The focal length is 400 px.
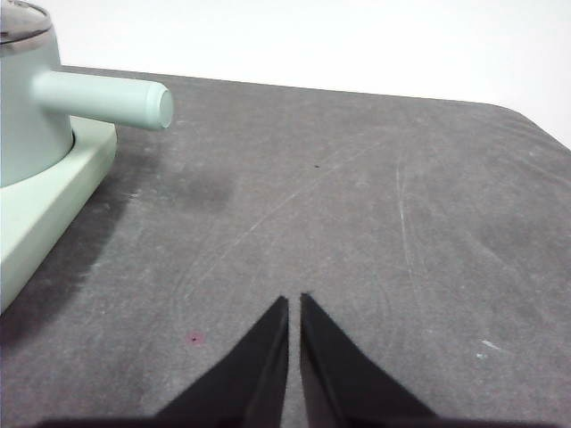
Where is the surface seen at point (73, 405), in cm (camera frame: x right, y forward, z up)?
(-11.2, 20.6, -9.9)

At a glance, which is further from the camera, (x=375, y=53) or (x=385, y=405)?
(x=375, y=53)

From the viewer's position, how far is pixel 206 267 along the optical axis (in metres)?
0.30

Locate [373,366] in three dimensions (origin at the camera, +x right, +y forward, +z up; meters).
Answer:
(0.016, 0.081, -0.031)

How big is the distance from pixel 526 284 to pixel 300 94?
1.504 ft

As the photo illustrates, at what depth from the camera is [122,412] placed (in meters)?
0.21

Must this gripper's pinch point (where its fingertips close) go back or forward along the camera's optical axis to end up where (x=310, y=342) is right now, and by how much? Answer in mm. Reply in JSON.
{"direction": "back", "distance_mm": 29}

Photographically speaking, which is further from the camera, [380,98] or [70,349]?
[380,98]

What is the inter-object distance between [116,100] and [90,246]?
0.382 ft

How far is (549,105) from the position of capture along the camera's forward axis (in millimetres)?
717

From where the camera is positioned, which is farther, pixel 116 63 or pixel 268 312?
pixel 116 63

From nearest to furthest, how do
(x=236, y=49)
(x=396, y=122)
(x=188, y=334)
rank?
(x=188, y=334)
(x=396, y=122)
(x=236, y=49)

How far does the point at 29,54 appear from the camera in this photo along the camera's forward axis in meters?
0.25

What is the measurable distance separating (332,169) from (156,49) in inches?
15.95

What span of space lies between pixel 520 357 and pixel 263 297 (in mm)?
173

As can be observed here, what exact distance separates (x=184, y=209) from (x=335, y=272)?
0.15 m

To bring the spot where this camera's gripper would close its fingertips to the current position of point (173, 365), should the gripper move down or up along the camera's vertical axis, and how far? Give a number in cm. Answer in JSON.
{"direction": "down", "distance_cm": 5.8}

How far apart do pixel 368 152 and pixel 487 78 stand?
1.126ft

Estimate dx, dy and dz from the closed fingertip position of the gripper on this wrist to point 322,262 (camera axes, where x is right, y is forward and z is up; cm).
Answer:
(2.3, 19.6, -1.0)

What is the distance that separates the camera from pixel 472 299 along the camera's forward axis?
0.995 ft

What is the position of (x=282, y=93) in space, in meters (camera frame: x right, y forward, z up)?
(-0.017, 0.659, 0.196)

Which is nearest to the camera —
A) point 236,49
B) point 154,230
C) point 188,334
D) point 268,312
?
point 268,312

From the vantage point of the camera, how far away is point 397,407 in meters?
0.07

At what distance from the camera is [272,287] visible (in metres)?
0.29

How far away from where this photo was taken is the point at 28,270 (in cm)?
23.7

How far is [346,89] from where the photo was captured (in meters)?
0.70

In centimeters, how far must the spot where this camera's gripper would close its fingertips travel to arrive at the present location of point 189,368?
13.7
